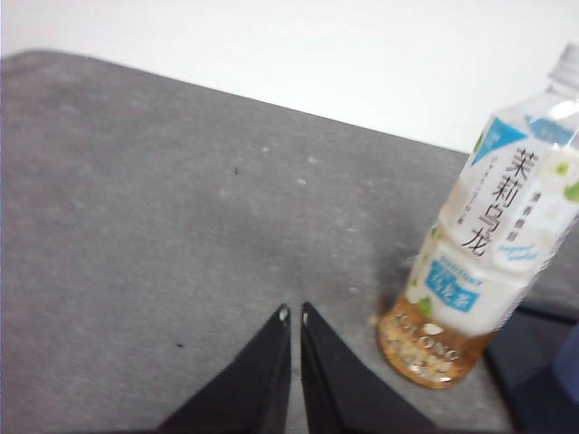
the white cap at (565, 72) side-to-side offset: Right: 12.9 centimetres
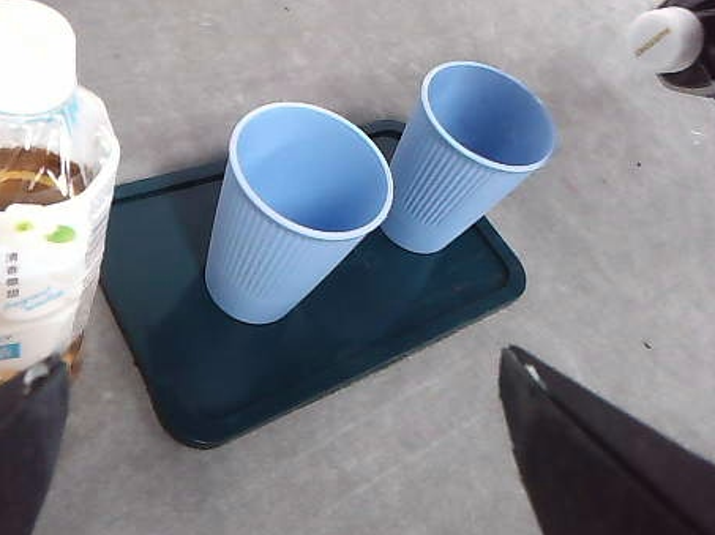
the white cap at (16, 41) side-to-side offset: Left: 7.8 centimetres
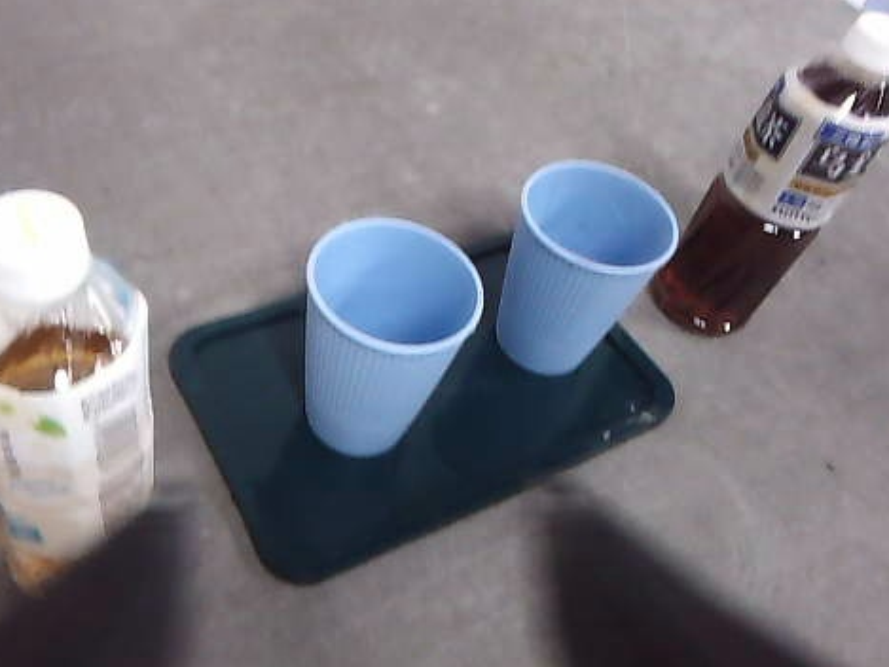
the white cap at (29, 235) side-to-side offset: Left: 10.7 centimetres
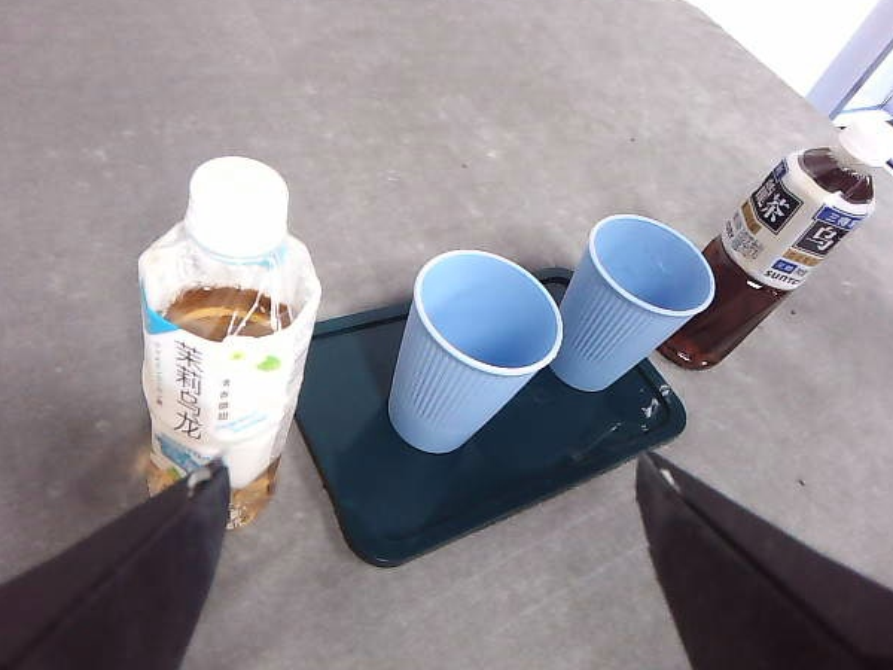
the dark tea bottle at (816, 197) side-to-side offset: Right: 24.2 centimetres
